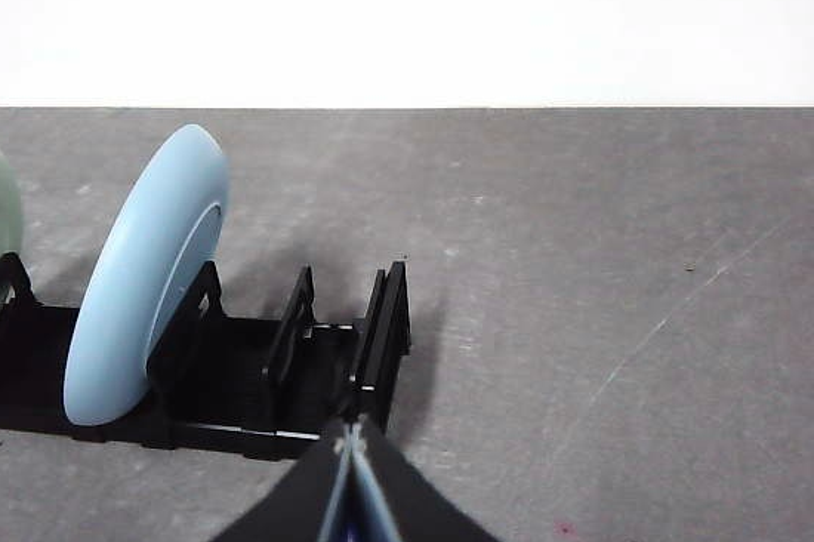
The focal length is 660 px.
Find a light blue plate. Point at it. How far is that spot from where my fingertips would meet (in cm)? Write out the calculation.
Where the fingertips would meet: at (351, 436), depth: about 13.4 cm
Light blue plate: at (165, 234), depth: about 34.6 cm
Forward = object depth - fingertip depth = 34.6 - 13.4 = 21.2 cm
Right of the fingertips: about -9.7 cm
Down from the fingertips: about -6.4 cm
Straight-line distance = sqrt(forward^2 + right^2 + down^2) = sqrt(21.2^2 + (-9.7)^2 + (-6.4)^2) = 24.2 cm
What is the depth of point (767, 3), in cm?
66.0
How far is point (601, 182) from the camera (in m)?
0.634
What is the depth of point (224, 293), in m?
0.568
